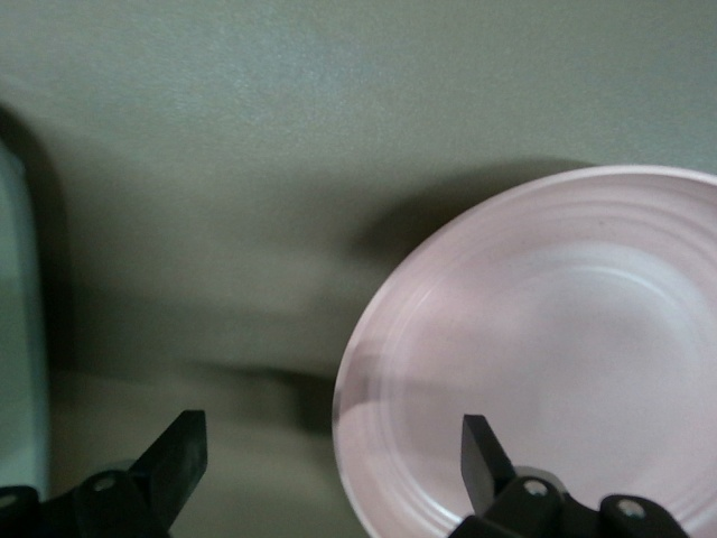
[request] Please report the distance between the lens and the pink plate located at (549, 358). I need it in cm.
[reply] Around 18.3 cm.
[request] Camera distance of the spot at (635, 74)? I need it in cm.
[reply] I'd say 15.4 cm.
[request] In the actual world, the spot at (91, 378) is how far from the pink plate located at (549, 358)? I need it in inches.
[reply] 7.9 in
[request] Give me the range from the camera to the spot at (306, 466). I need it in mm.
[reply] It's about 201 mm away.
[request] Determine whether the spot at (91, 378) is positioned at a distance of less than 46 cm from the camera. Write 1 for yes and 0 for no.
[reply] 1
